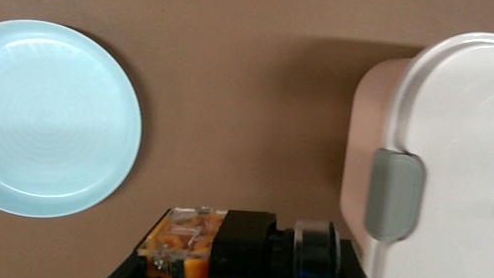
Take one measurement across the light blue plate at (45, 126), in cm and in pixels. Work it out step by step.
Physical span ≈ 18.5 cm
Edge pixels: (44, 22), (44, 216)
Span in the image = 216 - 22 = 194 px
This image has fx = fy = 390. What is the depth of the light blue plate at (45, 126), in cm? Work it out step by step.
Depth = focal length * physical span / span in the image = 390 * 18.5 / 194 = 37.2 cm
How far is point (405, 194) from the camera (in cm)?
26.9
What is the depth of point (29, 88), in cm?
36.2
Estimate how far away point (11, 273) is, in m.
0.398
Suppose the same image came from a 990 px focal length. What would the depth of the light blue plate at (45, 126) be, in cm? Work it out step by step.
Depth = focal length * physical span / span in the image = 990 * 18.5 / 194 = 94.4 cm
